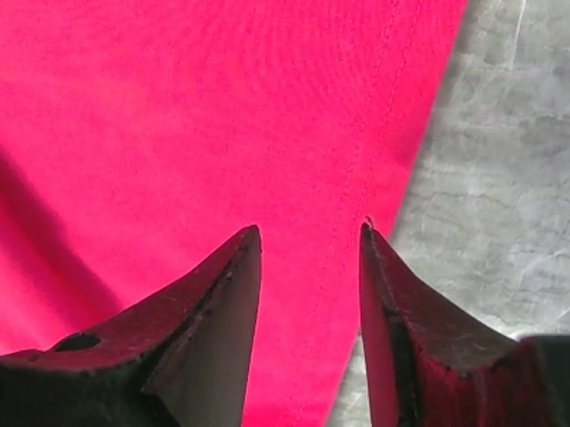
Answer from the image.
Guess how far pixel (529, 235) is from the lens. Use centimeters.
It's about 19 centimeters away.
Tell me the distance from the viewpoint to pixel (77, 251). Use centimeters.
Maybe 25 centimeters.
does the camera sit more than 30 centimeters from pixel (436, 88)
nope
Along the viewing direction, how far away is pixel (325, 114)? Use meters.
Depth: 0.18 meters.
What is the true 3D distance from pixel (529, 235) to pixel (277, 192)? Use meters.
I'd say 0.09 meters.
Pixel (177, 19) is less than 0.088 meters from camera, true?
nope
